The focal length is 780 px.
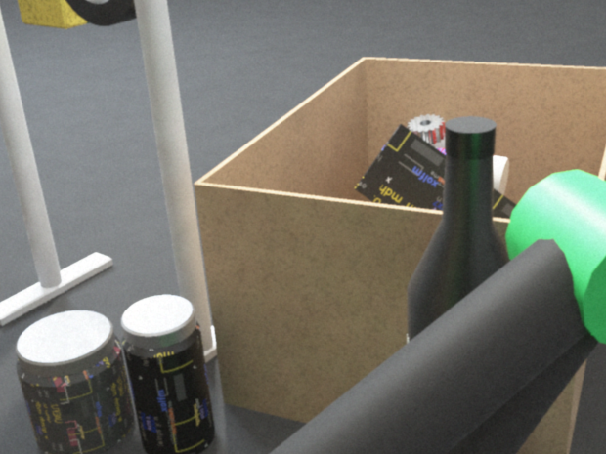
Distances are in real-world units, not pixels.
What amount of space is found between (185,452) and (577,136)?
551 millimetres

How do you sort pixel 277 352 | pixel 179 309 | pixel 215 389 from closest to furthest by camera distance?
1. pixel 179 309
2. pixel 277 352
3. pixel 215 389

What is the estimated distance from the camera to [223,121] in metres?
1.458

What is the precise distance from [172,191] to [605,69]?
1.582ft

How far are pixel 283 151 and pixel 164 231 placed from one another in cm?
34.4

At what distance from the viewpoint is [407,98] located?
0.942m

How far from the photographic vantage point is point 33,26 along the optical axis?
2.410 meters

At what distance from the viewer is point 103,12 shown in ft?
2.217

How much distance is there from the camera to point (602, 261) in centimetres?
31.2

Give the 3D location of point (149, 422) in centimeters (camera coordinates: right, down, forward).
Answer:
(-12.5, 15.8, 63.2)

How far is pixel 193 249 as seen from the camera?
0.725 meters

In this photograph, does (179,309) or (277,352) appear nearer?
(179,309)

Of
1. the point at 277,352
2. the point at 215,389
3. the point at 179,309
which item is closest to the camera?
the point at 179,309

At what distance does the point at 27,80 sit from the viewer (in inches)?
71.79

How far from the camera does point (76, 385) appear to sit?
62.6cm

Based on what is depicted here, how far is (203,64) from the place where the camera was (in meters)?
1.850

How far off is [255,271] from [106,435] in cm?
19.1

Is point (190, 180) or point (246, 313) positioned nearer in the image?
point (246, 313)

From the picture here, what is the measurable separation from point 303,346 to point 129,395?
164mm

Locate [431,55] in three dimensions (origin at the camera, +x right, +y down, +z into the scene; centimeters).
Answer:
(29.6, -39.6, 179.7)

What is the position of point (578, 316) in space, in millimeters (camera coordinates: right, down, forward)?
(114, 37, 324)

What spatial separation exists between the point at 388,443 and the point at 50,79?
1696 mm
